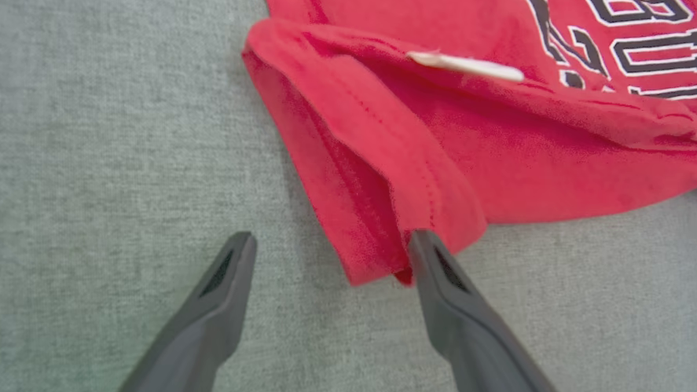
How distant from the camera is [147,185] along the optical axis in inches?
3.94

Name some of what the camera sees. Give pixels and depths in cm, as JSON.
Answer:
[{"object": "garment", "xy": [420, 125], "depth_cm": 12.1}]

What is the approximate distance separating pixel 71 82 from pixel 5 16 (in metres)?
0.027

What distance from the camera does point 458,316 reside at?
0.245 feet

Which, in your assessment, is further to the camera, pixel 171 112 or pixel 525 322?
pixel 525 322

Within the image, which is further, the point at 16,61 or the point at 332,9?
the point at 332,9

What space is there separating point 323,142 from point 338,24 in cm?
5.2

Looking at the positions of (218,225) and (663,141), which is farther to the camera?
(663,141)

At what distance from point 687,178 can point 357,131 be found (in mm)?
204

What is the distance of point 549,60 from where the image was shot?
182 mm

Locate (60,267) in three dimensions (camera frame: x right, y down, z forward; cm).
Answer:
(-6.8, 1.7, 8.6)

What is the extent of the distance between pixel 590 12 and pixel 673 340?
18.4 cm

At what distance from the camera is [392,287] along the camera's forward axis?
0.122 m

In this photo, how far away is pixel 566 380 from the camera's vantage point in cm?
16.0

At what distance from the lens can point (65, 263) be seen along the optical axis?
0.087 metres

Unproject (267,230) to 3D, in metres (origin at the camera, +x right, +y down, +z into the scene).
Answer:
(-0.024, 0.010, 0.111)

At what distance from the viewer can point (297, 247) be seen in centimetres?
11.4

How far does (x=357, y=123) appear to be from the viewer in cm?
11.3
